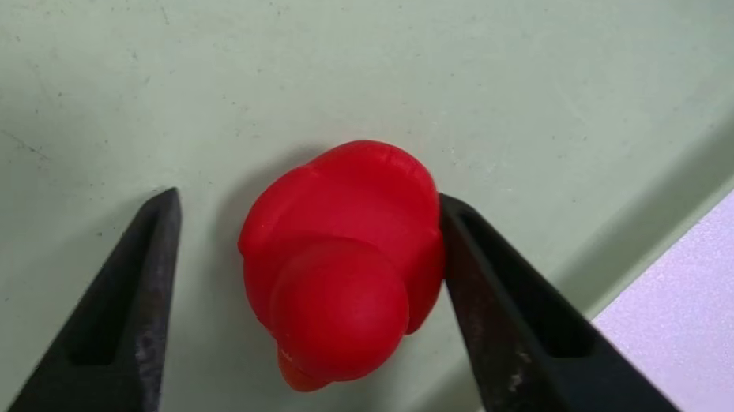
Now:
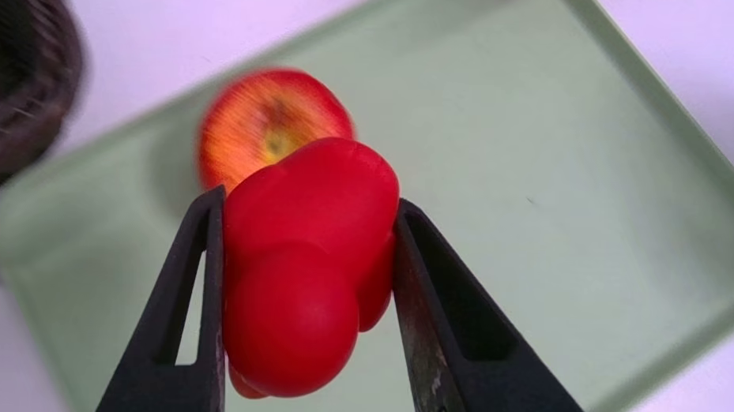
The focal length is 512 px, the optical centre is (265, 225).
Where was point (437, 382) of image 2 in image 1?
on the gripper
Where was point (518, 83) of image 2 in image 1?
out of view
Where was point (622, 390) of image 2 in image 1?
[588, 246]
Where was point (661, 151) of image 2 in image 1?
out of view
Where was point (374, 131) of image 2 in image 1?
out of view
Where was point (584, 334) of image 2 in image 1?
[505, 147]
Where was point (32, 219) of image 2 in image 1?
out of view
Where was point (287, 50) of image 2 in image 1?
out of view
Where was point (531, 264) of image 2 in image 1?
[378, 16]
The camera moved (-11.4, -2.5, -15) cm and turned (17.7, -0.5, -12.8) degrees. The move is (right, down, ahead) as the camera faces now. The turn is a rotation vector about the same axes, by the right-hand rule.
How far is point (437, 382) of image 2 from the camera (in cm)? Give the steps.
Same point in image 1: it moves with the camera, so can't triangulate
Depth ≈ 7.3 cm
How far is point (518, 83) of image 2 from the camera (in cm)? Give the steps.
Same point in image 1: out of view, so can't triangulate
Depth ≈ 31.1 cm
